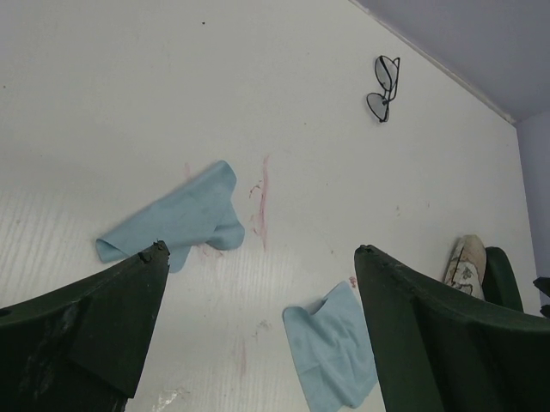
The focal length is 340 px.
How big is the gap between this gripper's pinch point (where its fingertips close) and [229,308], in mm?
208

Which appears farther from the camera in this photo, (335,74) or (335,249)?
(335,74)

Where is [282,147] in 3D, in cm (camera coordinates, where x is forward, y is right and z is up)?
(41.9, 0.6, 7.8)

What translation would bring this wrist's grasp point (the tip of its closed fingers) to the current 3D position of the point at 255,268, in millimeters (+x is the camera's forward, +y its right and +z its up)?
(213, -17, -44)

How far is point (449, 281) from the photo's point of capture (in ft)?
1.74

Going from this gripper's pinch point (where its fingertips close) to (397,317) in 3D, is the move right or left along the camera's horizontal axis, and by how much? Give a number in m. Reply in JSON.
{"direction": "right", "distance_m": 0.043}

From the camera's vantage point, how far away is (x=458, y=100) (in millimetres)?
710

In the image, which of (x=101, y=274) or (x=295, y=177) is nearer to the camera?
(x=101, y=274)

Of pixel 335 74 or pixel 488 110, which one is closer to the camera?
pixel 335 74

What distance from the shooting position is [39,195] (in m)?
0.27

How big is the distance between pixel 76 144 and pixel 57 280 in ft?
0.38

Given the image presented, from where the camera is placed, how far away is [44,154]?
0.28 metres

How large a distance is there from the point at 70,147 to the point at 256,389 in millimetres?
286

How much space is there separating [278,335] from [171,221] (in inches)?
6.54

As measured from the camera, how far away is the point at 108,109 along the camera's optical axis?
0.31m

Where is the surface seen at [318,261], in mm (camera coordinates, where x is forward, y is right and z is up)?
(412, 50, -63)

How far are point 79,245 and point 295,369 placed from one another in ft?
0.81

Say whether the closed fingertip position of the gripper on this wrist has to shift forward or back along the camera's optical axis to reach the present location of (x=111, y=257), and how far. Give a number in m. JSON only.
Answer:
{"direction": "forward", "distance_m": 0.131}

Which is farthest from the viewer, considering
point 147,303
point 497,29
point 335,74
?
point 497,29

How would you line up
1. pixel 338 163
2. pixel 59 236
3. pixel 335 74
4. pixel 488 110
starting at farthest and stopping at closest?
pixel 488 110
pixel 335 74
pixel 338 163
pixel 59 236

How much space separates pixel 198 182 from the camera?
1.122 feet

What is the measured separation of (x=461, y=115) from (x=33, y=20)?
72.9 centimetres

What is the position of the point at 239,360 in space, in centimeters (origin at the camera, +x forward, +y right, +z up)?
(33.1, -3.7, -14.8)

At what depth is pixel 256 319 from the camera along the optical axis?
35.0 centimetres

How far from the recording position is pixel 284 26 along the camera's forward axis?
0.47 metres

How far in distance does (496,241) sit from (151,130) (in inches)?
26.54

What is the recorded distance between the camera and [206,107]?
0.37 meters
